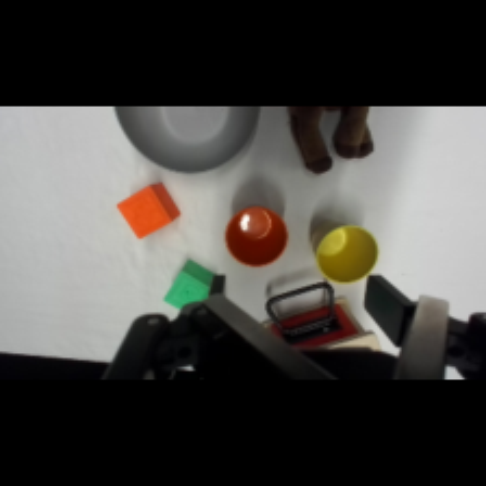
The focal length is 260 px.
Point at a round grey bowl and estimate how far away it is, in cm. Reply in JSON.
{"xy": [181, 139], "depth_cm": 37.0}
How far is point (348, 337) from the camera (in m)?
0.375
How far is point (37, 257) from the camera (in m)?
0.425
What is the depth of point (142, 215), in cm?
35.9
